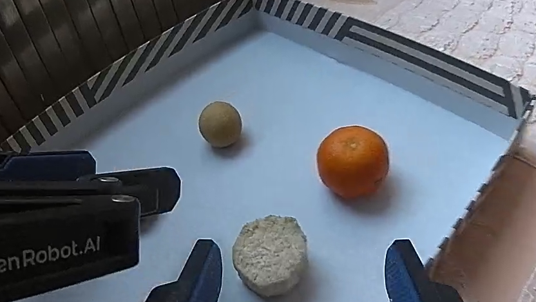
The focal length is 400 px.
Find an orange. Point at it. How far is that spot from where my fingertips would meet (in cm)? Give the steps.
Where the fingertips would meet: at (299, 259), depth ≈ 12.9 cm
Orange: at (352, 159), depth ≈ 17.3 cm
Ahead = object depth − fingertip depth = 17.3 − 12.9 = 4.4 cm
Right of the fingertips ≈ 2.4 cm
Down from the fingertips ≈ -3.3 cm
Straight-line distance = √(ahead² + right² + down²) = √(4.4² + 2.4² + (-3.3)²) = 6.0 cm
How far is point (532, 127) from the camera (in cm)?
21.0
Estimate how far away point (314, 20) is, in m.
0.264
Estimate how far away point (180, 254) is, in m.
0.179
